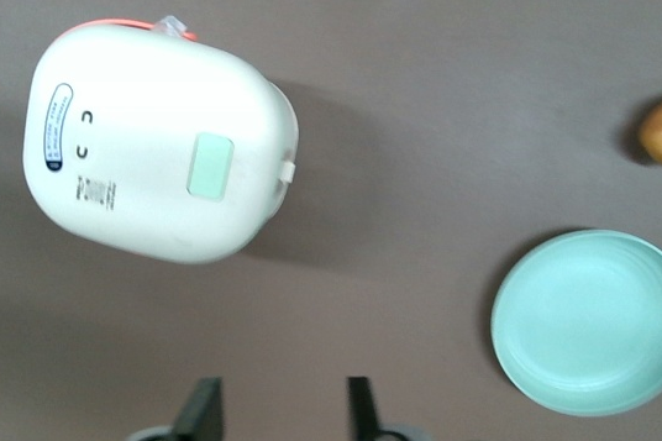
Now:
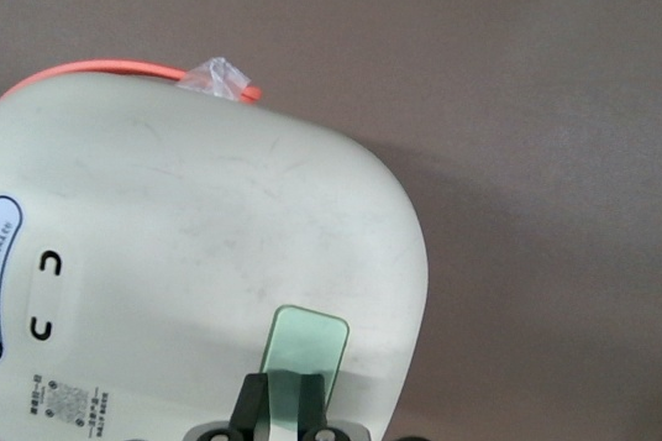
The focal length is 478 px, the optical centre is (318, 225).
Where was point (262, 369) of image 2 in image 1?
[191, 167]
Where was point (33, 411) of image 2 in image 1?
[78, 197]
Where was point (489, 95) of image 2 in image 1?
[359, 49]
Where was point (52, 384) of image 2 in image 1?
[87, 181]
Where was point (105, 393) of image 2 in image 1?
[114, 184]
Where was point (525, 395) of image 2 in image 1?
[392, 252]
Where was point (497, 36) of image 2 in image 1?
[362, 10]
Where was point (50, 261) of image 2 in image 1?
[86, 116]
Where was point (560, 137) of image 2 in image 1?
[405, 75]
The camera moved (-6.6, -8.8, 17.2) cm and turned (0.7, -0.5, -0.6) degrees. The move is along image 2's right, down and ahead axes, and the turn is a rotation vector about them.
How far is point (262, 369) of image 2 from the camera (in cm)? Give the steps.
In image 1: (191, 167)
Lens distortion: small
With the camera's turn undone = (191, 167) rotated by (-0.7, 0.5, 0.6) degrees = (196, 172)
Parallax in y = 172 - 369 = -197 px
Pixels from centre = 172 - 225 = -53 px
Depth = (focal length * move down - pixels from centre * move ahead) / parallax = (478 * (-8.8) - (-53) * 17.2) / (-197) = (-4206.4 - (-911.6)) / (-197) = -3294.8 / (-197) = 16.7 cm
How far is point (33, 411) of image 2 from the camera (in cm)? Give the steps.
In image 1: (78, 197)
Lens distortion: small
With the camera's turn undone = (78, 197) rotated by (-0.7, 0.5, 0.6) degrees = (84, 200)
Parallax in y = 200 - 411 = -211 px
Pixels from centre = 200 - 225 = -25 px
Depth = (focal length * move down - pixels from centre * move ahead) / parallax = (478 * (-8.8) - (-25) * 17.2) / (-211) = (-4206.4 - (-430)) / (-211) = -3776.4 / (-211) = 17.9 cm
